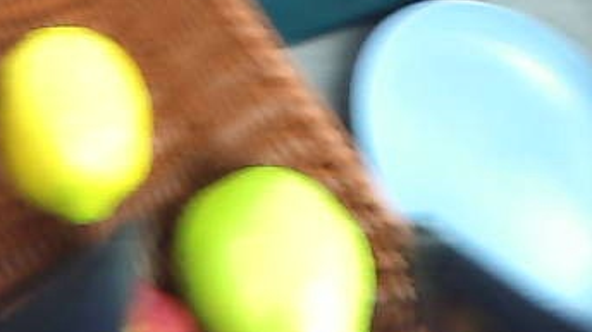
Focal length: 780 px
Prompt: If you numbered the lemon at x=73, y=121 and the green apple at x=277, y=279 from left to right, which would get number 1: the green apple at x=277, y=279 or the lemon at x=73, y=121?
Response: The lemon.

Prompt: To centre the lemon at x=73, y=121 in view, should the wrist camera pan right or left?
Response: Left.

